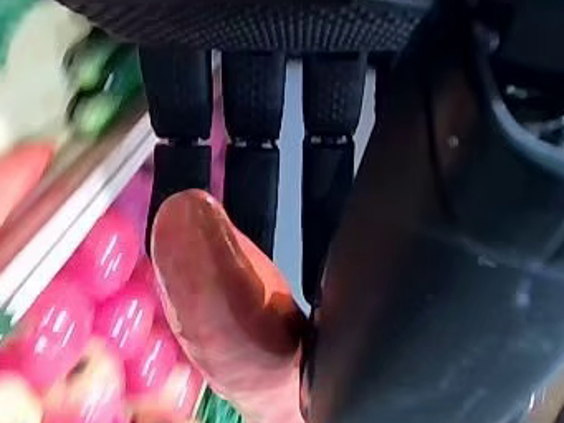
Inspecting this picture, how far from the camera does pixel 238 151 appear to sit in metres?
0.152

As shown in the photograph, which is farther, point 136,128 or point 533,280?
point 136,128

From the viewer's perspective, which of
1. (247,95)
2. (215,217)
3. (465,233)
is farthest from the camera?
(247,95)

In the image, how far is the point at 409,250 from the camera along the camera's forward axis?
62 mm

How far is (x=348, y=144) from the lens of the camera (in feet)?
0.465

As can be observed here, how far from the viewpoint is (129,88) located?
42.6 cm

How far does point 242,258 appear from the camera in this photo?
0.097 m

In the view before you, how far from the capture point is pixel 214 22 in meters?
0.072

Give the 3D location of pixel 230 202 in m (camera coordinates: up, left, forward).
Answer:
(0.003, 0.016, 0.156)

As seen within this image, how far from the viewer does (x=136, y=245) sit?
43.5 centimetres

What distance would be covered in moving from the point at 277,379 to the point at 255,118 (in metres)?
0.076

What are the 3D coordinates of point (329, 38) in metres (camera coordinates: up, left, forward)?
(0.029, -0.008, 0.082)

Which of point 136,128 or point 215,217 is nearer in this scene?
point 215,217

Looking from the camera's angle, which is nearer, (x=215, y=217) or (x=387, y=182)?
(x=387, y=182)

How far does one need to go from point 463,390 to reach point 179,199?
58mm

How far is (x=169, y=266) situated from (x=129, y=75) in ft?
1.198

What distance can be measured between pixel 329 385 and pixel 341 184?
0.069 metres

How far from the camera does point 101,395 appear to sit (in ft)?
1.285

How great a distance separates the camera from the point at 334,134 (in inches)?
5.57

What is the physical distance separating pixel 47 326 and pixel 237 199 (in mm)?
245

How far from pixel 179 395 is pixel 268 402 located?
0.451 m

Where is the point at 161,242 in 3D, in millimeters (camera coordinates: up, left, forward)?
(-6, 23, 96)

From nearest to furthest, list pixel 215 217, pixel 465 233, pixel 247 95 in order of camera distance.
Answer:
pixel 465 233
pixel 215 217
pixel 247 95
